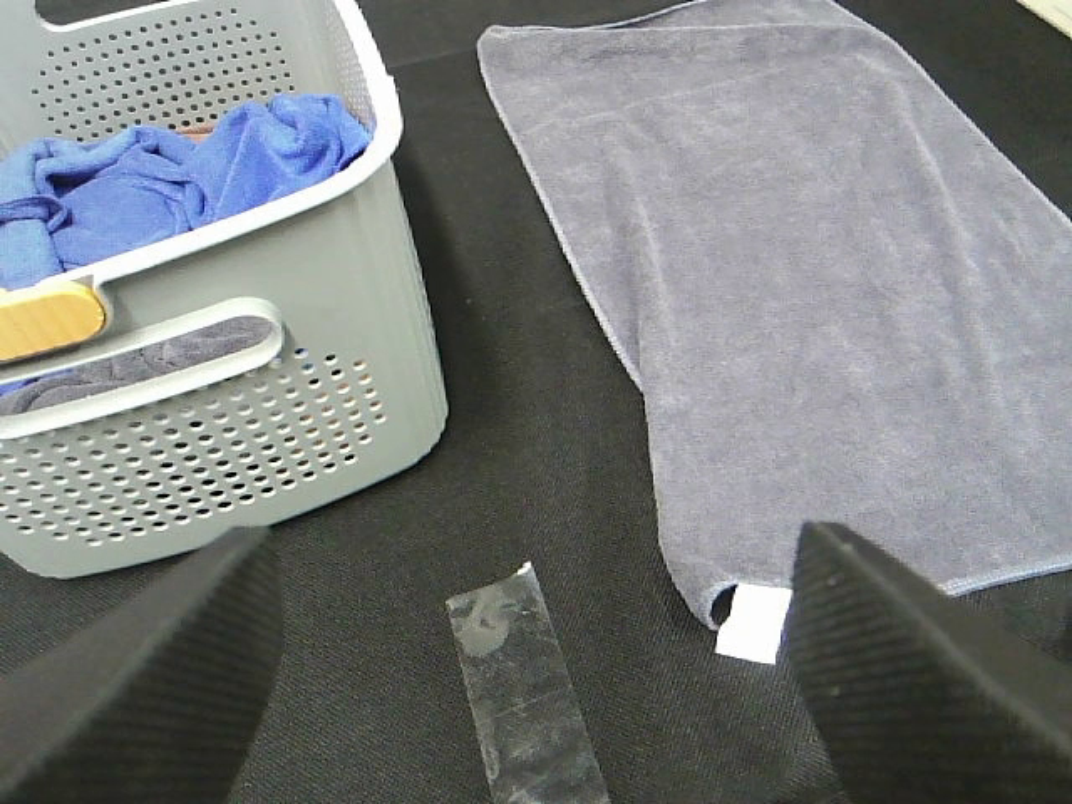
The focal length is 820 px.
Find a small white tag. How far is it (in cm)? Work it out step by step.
Pixel: (749, 635)
Endpoints: (743, 659), (761, 586)
Size in pixels = √((761 - 743)² + (659 - 586)²) = 75 px
Real size ≈ 3.3 cm
Distance = focal length × real size / size in pixels = 820 × 3.3 / 75 = 36.1 cm
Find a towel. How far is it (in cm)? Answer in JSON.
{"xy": [824, 277], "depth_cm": 51.3}
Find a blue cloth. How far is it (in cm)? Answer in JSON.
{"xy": [79, 201], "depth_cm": 50.2}
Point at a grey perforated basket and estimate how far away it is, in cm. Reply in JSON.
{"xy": [128, 476], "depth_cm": 36.1}
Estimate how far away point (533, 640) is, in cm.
38.3
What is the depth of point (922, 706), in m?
0.086
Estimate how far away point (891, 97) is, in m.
0.621
